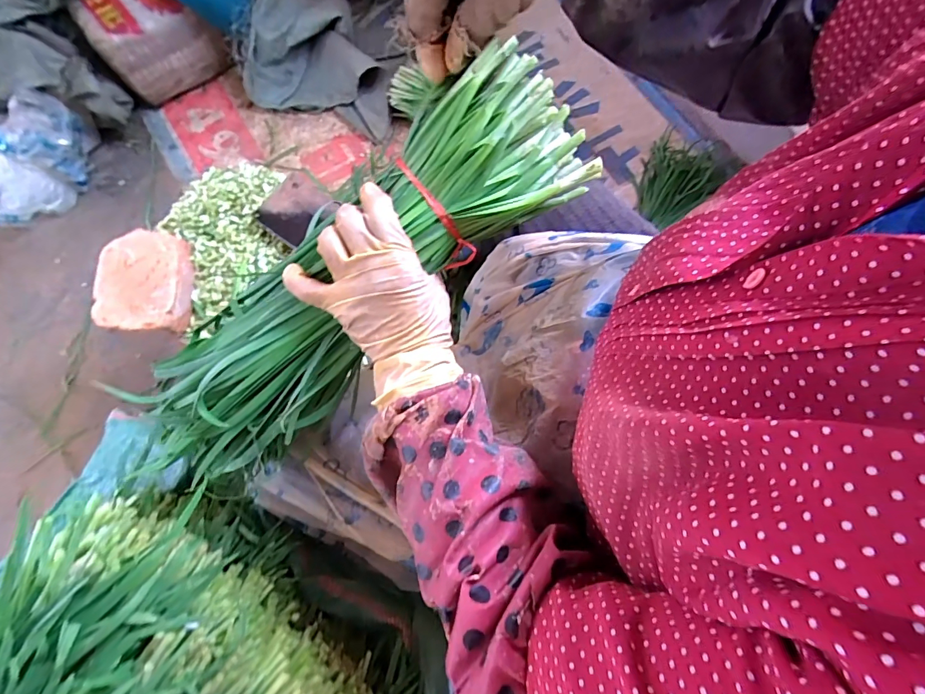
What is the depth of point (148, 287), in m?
0.597
